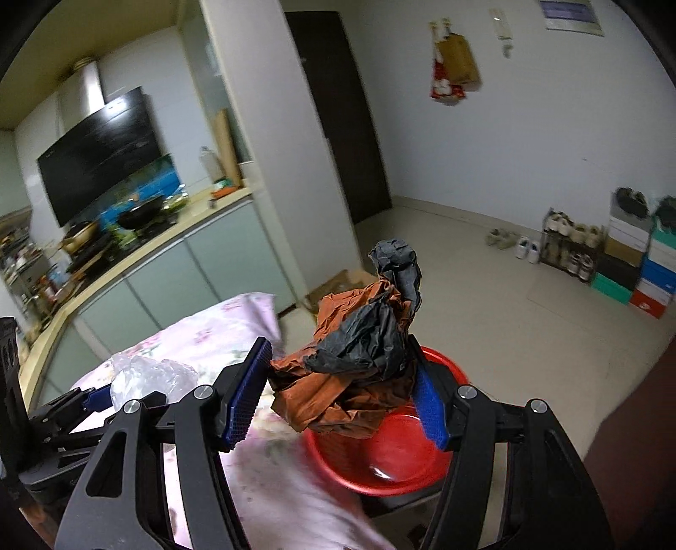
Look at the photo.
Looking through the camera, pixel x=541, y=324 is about 94.1 centimetres away.
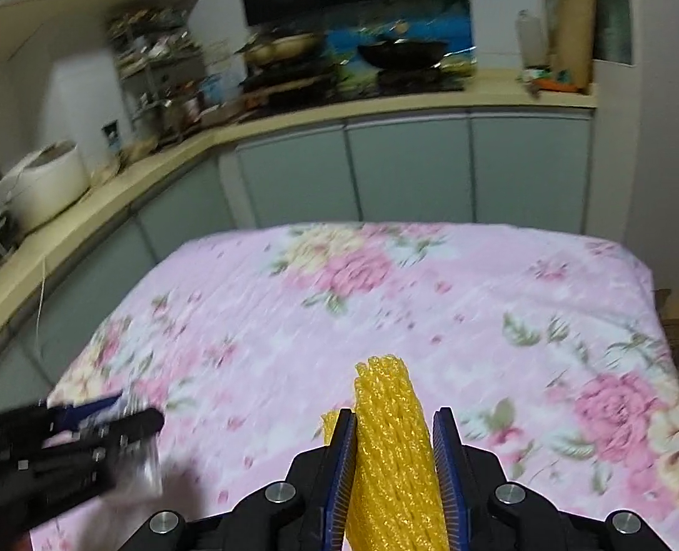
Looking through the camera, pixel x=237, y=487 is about 24.0 centimetres away.
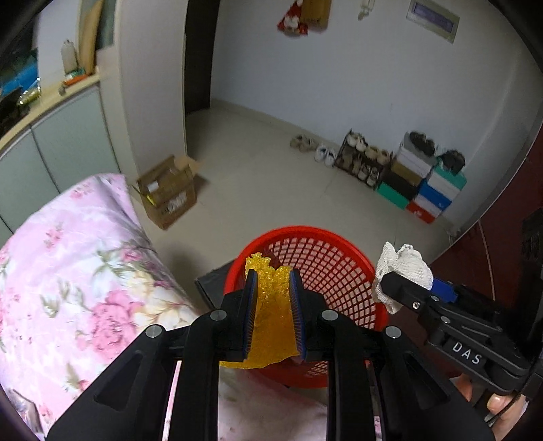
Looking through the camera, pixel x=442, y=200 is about 123.9 centimetres away.
